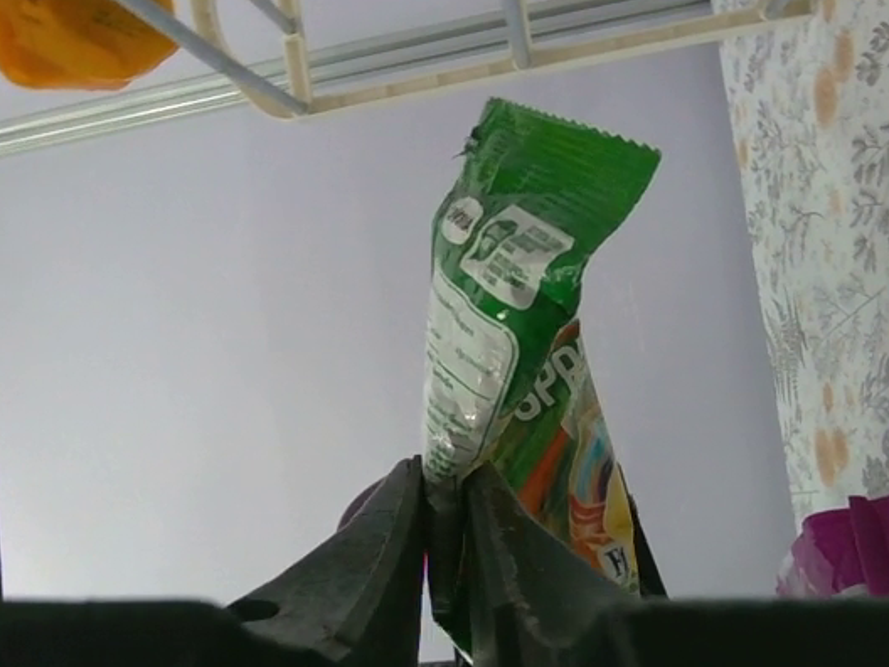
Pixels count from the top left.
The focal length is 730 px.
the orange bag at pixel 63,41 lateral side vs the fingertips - left
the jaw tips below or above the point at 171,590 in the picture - above
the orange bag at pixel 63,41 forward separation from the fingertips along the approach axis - 24.8 centimeters
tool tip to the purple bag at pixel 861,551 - 30.9 centimeters
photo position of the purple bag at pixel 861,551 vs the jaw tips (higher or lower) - lower
